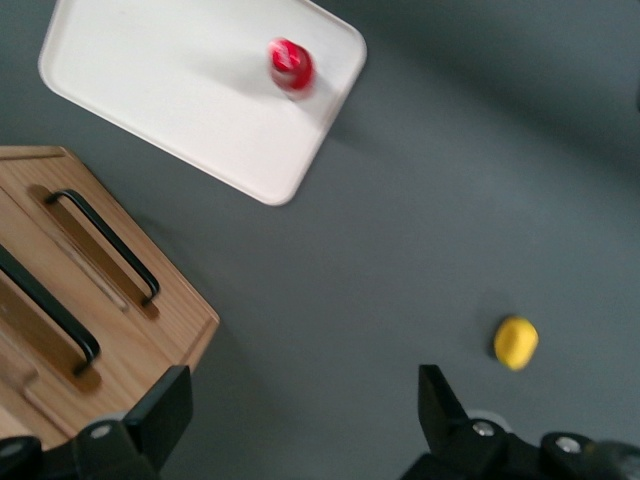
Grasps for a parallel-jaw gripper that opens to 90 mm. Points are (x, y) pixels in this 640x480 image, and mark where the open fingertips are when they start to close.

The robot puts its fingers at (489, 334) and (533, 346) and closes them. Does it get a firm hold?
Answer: Yes

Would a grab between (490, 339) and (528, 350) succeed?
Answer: Yes

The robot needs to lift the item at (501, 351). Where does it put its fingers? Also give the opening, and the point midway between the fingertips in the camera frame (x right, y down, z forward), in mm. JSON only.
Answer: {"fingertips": [[492, 323], [541, 333]], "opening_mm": 84, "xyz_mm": [310, 142, 617]}

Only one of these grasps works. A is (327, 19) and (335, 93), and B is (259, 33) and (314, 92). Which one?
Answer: B

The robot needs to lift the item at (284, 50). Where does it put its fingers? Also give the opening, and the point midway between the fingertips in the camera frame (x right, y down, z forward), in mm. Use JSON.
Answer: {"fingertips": [[264, 77], [314, 56]], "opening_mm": 55, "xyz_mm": [-36, -174, 385]}

